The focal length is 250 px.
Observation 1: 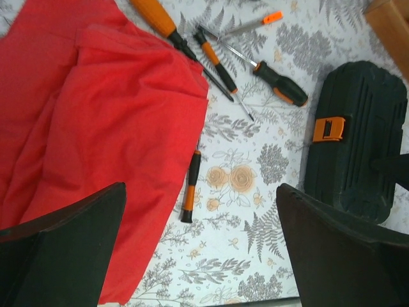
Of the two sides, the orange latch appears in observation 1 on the right.
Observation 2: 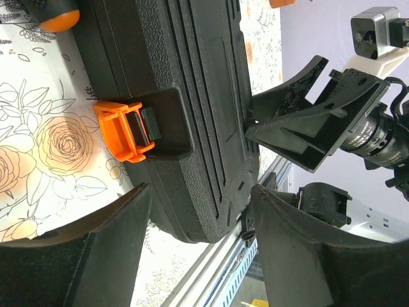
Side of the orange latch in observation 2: left.
